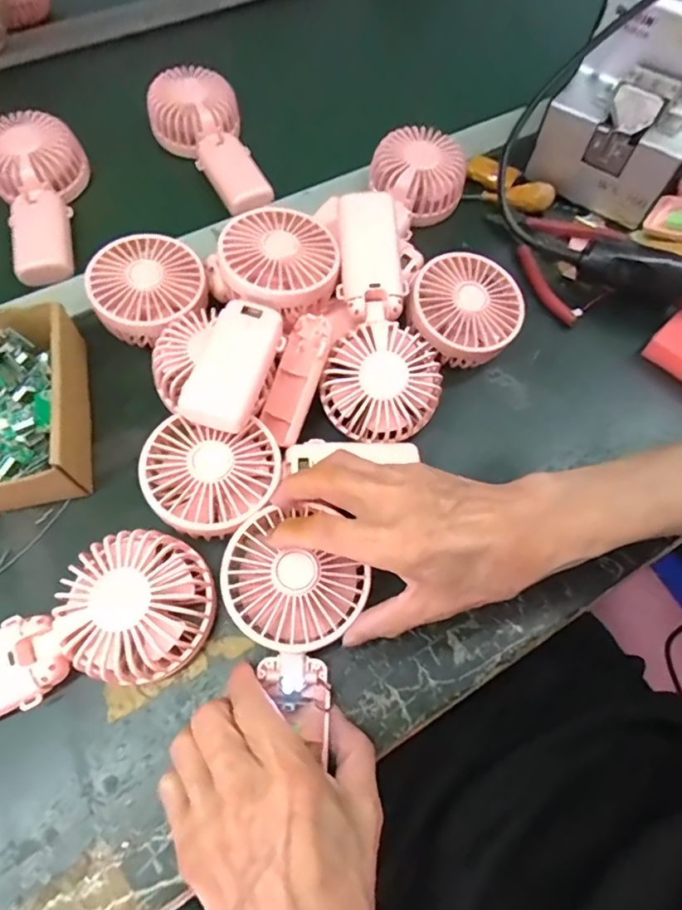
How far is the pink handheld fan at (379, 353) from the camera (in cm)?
38.0
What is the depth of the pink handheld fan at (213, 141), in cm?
50.5
